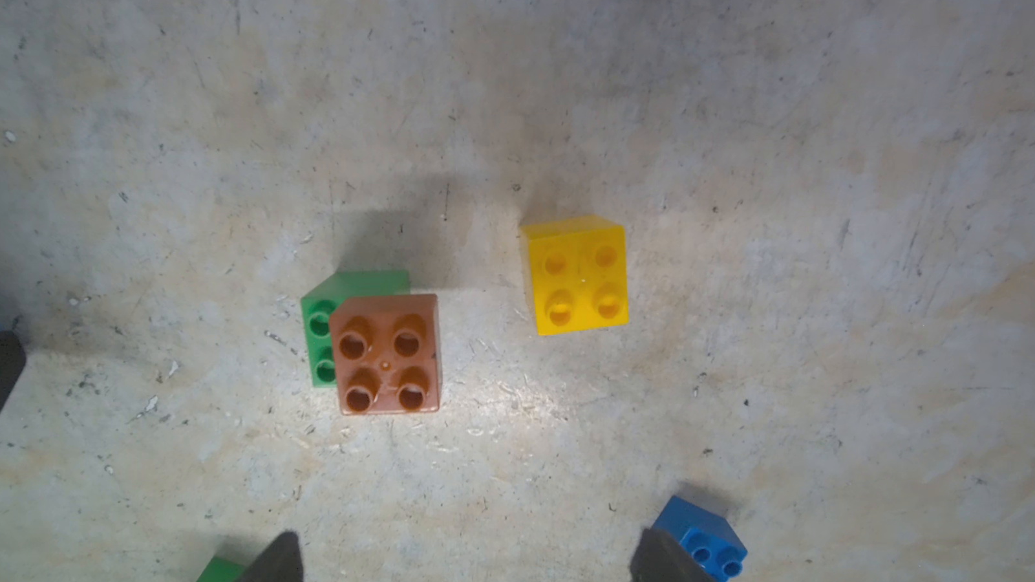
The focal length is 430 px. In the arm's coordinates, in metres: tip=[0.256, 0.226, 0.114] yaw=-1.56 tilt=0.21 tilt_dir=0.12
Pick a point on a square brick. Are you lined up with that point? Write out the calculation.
Square brick: pixel (387, 354)
Going straight down, the gripper lands at: (484, 350)
Error right in the image ≈ -0.030 m
Error up in the image ≈ 0.022 m
Image right, in the arm's axes = (cos(yaw), sin(yaw)) = (cos(-1.56), sin(-1.56)) = (0.011, -1.000)
Image up, in the arm's axes = (-sin(yaw), cos(yaw)) = (1.000, 0.011)
Move = error right × image right + error up × image up = -0.030 × (0.011, -1.000) + 0.022 × (1.000, 0.011) = (0.022, 0.030) m
Goal = tip + move = (0.256, 0.226) + (0.022, 0.030) = (0.278, 0.256) m
Length of the move = √(0.022² + 0.030²) = 0.037 m
Lined up (within 0.02 m)? 0.037 ≥ 0.02, so no
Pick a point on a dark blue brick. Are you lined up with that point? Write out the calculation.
Dark blue brick: pixel (703, 540)
Going straight down, the gripper lands at: (484, 350)
Error right in the image ≈ 0.100 m
Error up in the image ≈ -0.076 m
Image right, in the arm's axes = (cos(yaw), sin(yaw)) = (cos(-1.56), sin(-1.56)) = (0.011, -1.000)
Image up, in the arm's axes = (-sin(yaw), cos(yaw)) = (1.000, 0.011)
Move = error right × image right + error up × image up = 0.100 × (0.011, -1.000) + (-0.076) × (1.000, 0.011) = (-0.075, -0.101) m
Goal = tip + move = (0.256, 0.226) + (-0.075, -0.101) = (0.181, 0.125) m
Length of the move = √((-0.075)² + (-0.101)²) = 0.126 m
Lined up (within 0.02 m)? 0.126 ≥ 0.02, so no
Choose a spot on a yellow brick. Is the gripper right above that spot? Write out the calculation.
Yellow brick: pixel (577, 275)
Going straight down, the gripper lands at: (484, 350)
Error right in the image ≈ 0.030 m
Error up in the image ≈ 0.042 m
Image right, in the arm's axes = (cos(yaw), sin(yaw)) = (cos(-1.56), sin(-1.56)) = (0.011, -1.000)
Image up, in the arm's axes = (-sin(yaw), cos(yaw)) = (1.000, 0.011)
Move = error right × image right + error up × image up = 0.030 × (0.011, -1.000) + 0.042 × (1.000, 0.011) = (0.042, -0.030) m
Goal = tip + move = (0.256, 0.226) + (0.042, -0.030) = (0.298, 0.196) m
Length of the move = √(0.042² + (-0.030)²) = 0.052 m
Lined up (within 0.02 m)? 0.052 ≥ 0.02, so no
